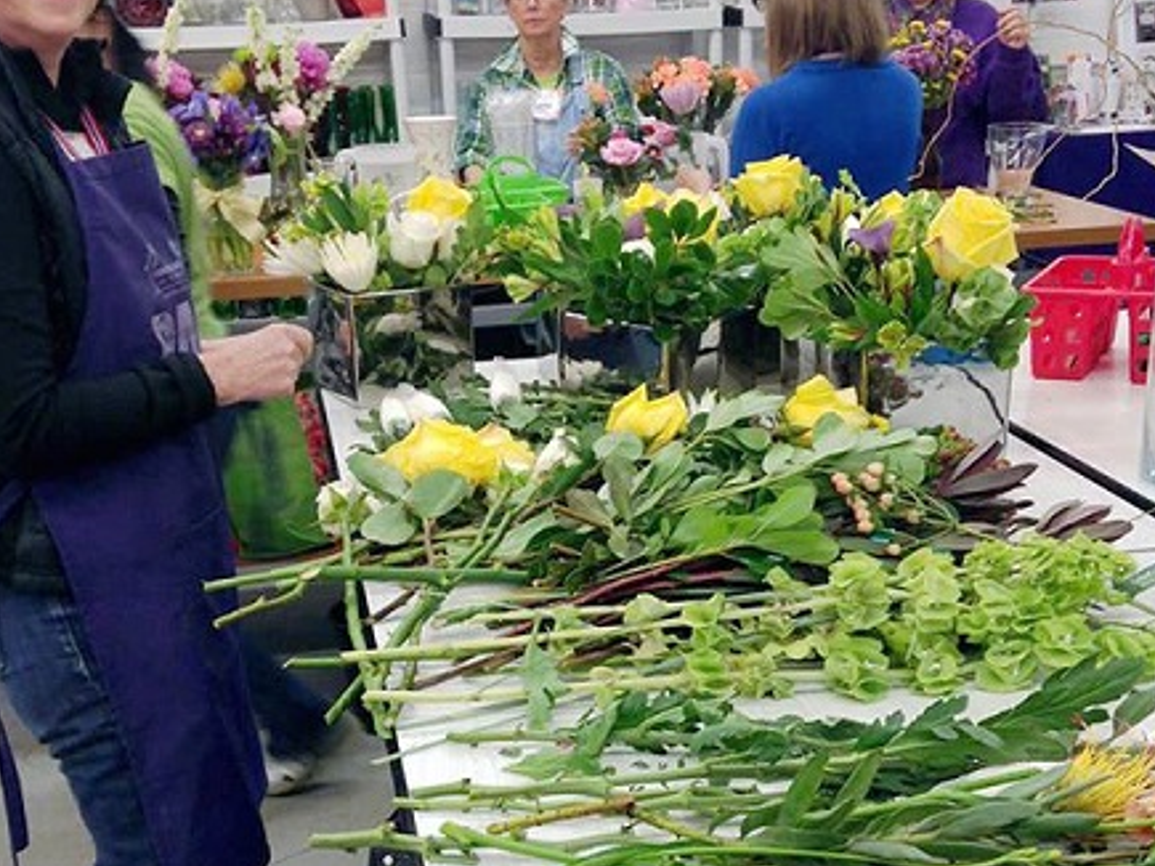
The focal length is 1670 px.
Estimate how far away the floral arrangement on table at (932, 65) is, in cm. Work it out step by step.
Endpoints: (932, 20), (932, 111)
True span ≈ 22.1 cm
Span in pixels = 111 - 20 = 91 px
Distance = focal length × true span / span in pixels = 1670 × 22.1 / 91 = 405.6 cm
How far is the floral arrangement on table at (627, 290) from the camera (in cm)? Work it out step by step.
Endpoints: (495, 272), (761, 273)
True span ≈ 30.7 cm
Span in pixels = √((761 - 495)² + (273 - 272)²) = 266 px
Distance = focal length × true span / span in pixels = 1670 × 30.7 / 266 = 192.7 cm
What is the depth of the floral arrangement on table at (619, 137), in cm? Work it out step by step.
Endpoints: (577, 125), (671, 172)
True span ≈ 18.6 cm
Span in pixels = √((671 - 577)² + (172 - 125)²) = 105 px
Distance = focal length × true span / span in pixels = 1670 × 18.6 / 105 = 295.8 cm
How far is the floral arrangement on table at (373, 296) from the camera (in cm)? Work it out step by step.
Endpoints: (349, 173), (349, 396)
True span ≈ 29.2 cm
Span in pixels = 396 - 173 = 223 px
Distance = focal length × true span / span in pixels = 1670 × 29.2 / 223 = 218.7 cm
